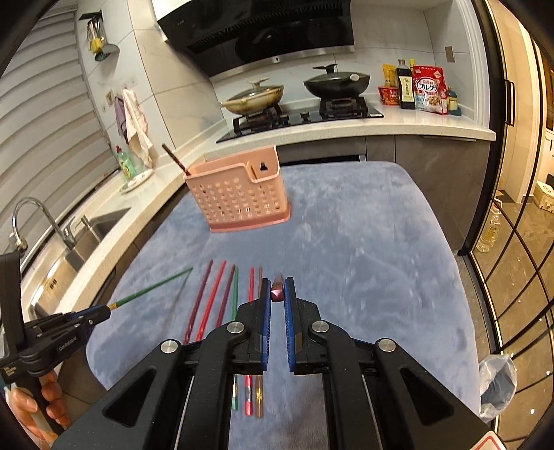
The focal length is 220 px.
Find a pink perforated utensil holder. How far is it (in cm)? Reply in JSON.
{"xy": [239, 191], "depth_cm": 39.5}
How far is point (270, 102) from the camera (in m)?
0.893
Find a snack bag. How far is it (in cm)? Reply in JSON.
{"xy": [429, 85], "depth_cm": 64.7}
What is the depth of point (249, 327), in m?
0.076
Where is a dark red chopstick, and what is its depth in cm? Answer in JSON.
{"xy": [204, 280], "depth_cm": 36.5}
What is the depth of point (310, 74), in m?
1.012
